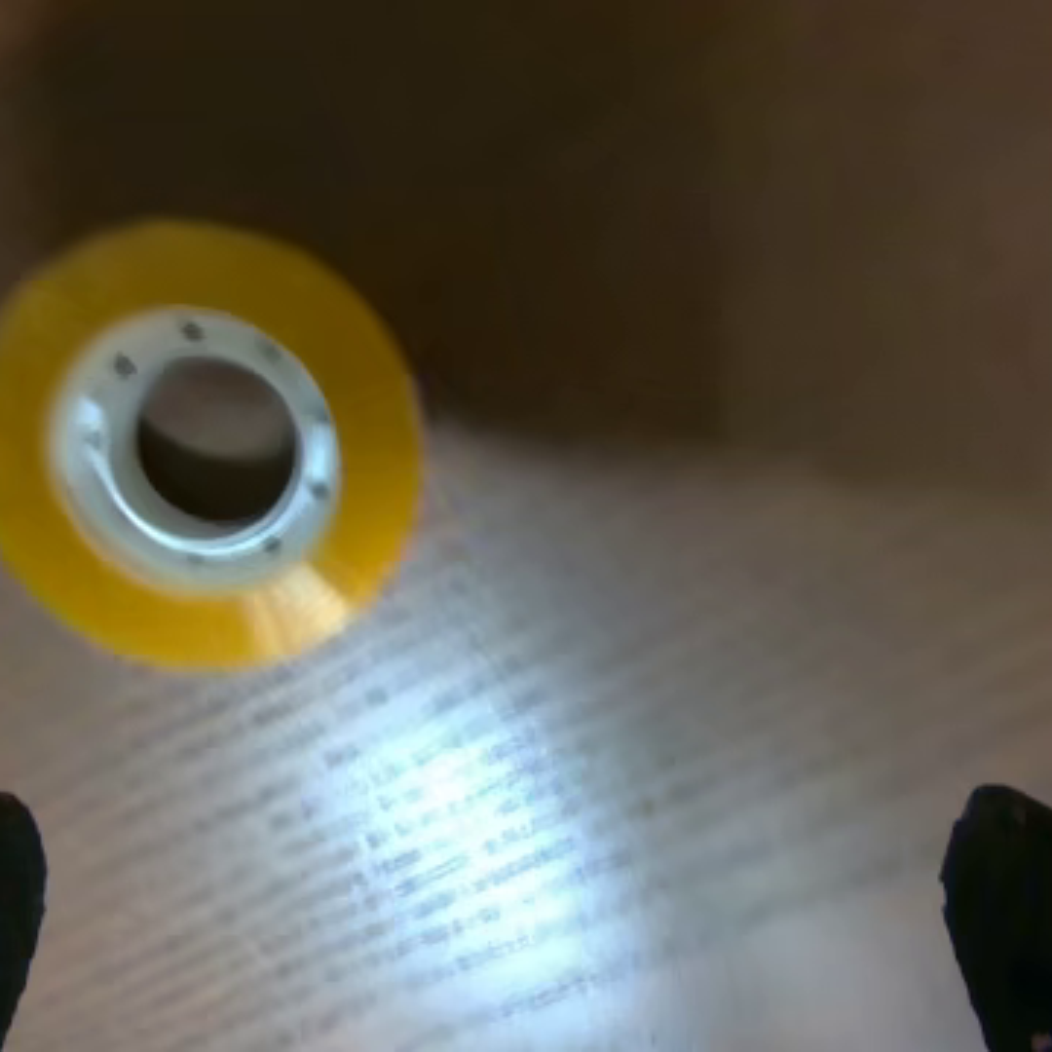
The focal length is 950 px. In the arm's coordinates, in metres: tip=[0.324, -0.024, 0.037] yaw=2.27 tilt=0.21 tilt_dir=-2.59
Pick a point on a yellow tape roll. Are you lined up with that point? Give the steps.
Yellow tape roll: pixel (191, 594)
Going straight down, the gripper lands at: (469, 680)
Offset right in the picture ≈ -0.036 m
Offset up in the picture ≈ 0.020 m
Picture right, in the arm's axes = (cos(yaw), sin(yaw)) = (cos(2.27), sin(2.27)) = (-0.644, 0.765)
Picture up, in the arm's axes = (-sin(yaw), cos(yaw)) = (-0.765, -0.644)
Move = offset right × picture right + offset up × picture up = -0.036 × (-0.644, 0.765) + 0.020 × (-0.765, -0.644) = (0.008, -0.040) m
Goal = tip + move = (0.324, -0.024) + (0.008, -0.040) = (0.332, -0.064) m
Length of the move = √(0.008² + (-0.040)²) = 0.041 m
Lined up (within 0.02 m)? 0.041 ≥ 0.02, so no
